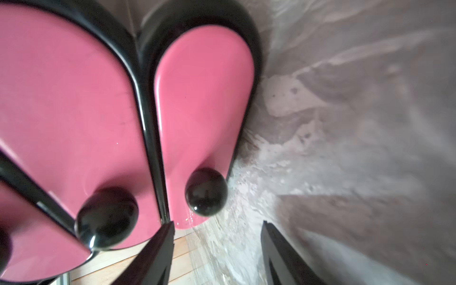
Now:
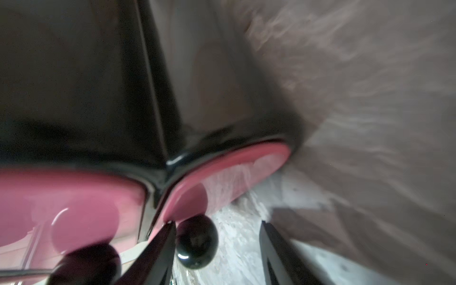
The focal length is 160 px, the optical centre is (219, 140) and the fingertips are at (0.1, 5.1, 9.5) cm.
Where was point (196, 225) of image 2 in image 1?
[201, 174]
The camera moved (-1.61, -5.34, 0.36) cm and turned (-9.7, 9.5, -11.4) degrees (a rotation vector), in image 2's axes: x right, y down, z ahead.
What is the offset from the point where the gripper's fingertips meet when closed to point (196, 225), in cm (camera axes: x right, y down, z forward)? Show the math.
Same point in image 1: (201, 174)
Lens distortion: small
Without the rotation = (201, 174) rotated by (9.7, -9.5, 11.4) degrees = (170, 140)
Parallax in y = 140 - 225 = -85 px
Pixels from centre = 140 - 140 = 0 px
Depth = (focal length · move down - pixels from centre · move ahead) / parallax = (160 · (-5.34) - 0 · 0.36) / (-85) = (-854.4 - 0) / (-85) = -854.4 / (-85) = 10.1 cm
Right of the camera ≈ -1.4 cm
Down from the camera ≈ 4.9 cm
From the fingertips = (right, down, depth) - fingertips = (-1.4, 4.9, 10.1) - (0.1, 5.1, 9.5) = (-1.5, -0.2, 0.6) cm
Between the fingers? yes
